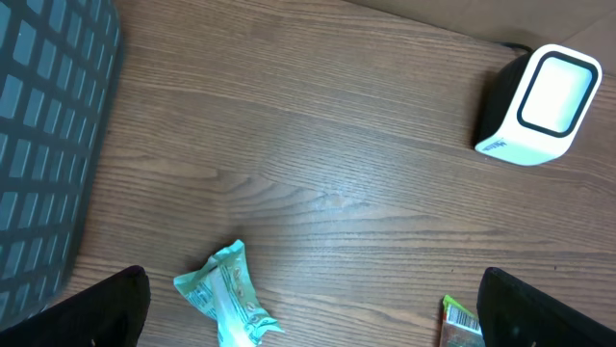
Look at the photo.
fingertips to the green packet at [217, 288] - 25.0 cm
